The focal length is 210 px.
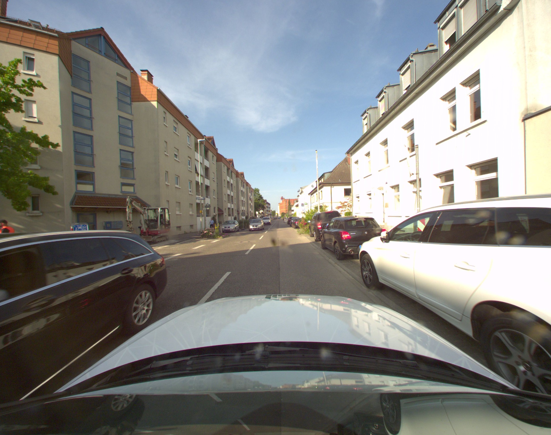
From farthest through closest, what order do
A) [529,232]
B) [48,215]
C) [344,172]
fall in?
1. [344,172]
2. [48,215]
3. [529,232]

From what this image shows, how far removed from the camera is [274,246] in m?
11.0

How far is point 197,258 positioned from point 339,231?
5.45 m

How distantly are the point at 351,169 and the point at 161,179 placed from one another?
1801cm

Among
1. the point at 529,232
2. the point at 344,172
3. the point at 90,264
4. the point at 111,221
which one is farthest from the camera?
the point at 344,172

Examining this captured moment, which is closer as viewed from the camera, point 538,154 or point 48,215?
point 538,154

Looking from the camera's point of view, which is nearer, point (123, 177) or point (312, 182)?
point (123, 177)

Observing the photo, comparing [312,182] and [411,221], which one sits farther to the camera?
[312,182]

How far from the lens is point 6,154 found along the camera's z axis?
31.9ft

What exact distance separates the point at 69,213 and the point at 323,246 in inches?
646

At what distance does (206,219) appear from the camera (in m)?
29.1

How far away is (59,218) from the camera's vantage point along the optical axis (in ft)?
42.0

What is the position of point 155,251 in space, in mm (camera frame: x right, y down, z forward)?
(-2137, 596, 3552)

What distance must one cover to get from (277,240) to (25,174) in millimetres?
13522

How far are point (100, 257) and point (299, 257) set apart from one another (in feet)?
19.1

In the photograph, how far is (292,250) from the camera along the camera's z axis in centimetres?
954

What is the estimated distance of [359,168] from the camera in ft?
62.2

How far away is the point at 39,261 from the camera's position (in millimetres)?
2318

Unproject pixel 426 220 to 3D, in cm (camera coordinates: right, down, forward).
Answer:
(197, 6, 276)

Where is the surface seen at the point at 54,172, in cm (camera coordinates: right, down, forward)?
(-1387, -268, 1271)

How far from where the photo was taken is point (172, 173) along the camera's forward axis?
2044cm

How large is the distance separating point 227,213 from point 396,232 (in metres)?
40.4

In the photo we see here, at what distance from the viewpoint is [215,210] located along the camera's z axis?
34.1 m
